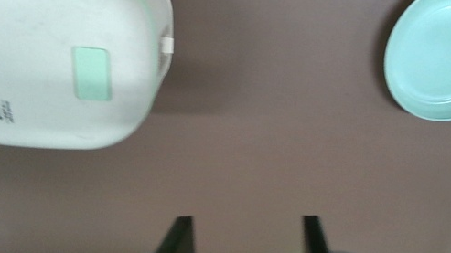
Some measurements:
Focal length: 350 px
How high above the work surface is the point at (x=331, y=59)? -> The point at (x=331, y=59) is 0.0 centimetres above the work surface.
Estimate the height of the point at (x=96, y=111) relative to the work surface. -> Measured up from the work surface, the point at (x=96, y=111) is at 18.0 centimetres.
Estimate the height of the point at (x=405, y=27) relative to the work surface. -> The point at (x=405, y=27) is 1.6 centimetres above the work surface.
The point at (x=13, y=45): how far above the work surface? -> Measured up from the work surface, the point at (x=13, y=45) is at 18.5 centimetres.
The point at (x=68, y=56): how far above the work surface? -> Measured up from the work surface, the point at (x=68, y=56) is at 18.4 centimetres.
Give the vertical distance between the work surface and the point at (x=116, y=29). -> Measured up from the work surface, the point at (x=116, y=29) is at 18.0 centimetres.
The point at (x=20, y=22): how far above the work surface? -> The point at (x=20, y=22) is 18.4 centimetres above the work surface.
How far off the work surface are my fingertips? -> The tool tip's height over the work surface is 33.5 centimetres.
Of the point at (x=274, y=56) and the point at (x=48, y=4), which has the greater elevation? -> Of the point at (x=274, y=56) and the point at (x=48, y=4), the point at (x=48, y=4) is higher.
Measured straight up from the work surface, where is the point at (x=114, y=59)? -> Measured up from the work surface, the point at (x=114, y=59) is at 18.0 centimetres.
